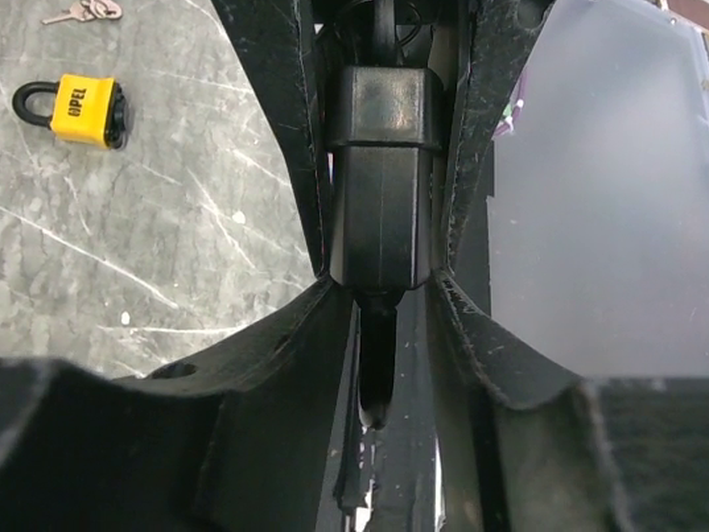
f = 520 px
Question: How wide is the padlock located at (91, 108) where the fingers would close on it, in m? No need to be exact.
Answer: Approximately 0.05 m.

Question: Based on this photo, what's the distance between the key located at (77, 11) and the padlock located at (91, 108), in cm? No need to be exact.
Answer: Approximately 11 cm.

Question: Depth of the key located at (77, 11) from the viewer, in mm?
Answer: Approximately 404 mm.

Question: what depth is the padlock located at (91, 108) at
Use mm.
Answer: Approximately 356 mm.

